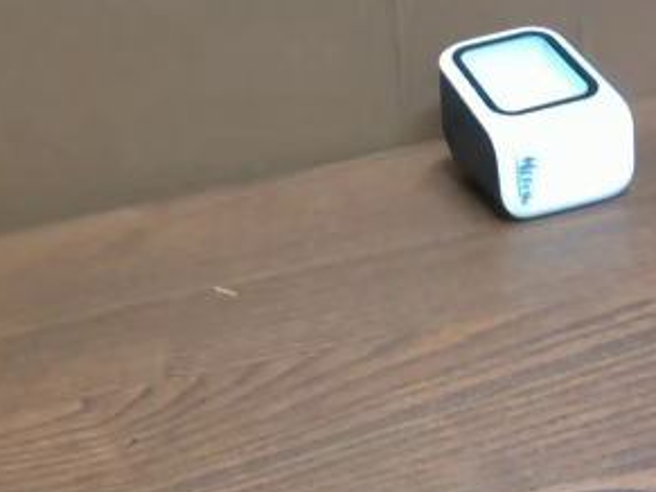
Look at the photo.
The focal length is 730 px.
Depth to the spot at pixel (208, 396), please. Answer in inches. A rough figure will do. Answer in JSON.

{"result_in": 15}

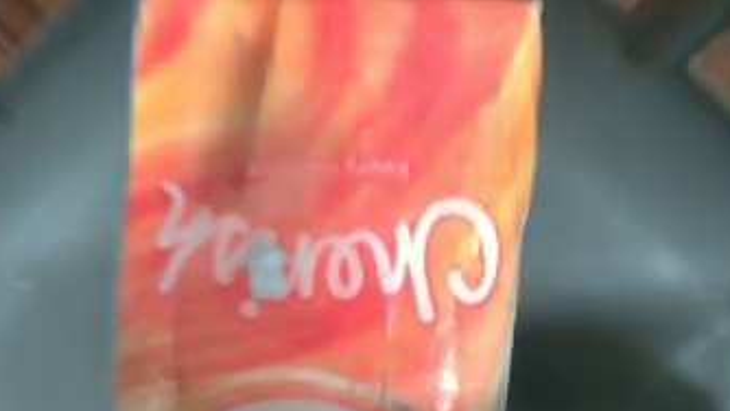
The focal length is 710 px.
Depth to the spot at pixel (530, 320), please. Answer in inches. A rough figure will do. Answer in JSON.

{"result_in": 4}

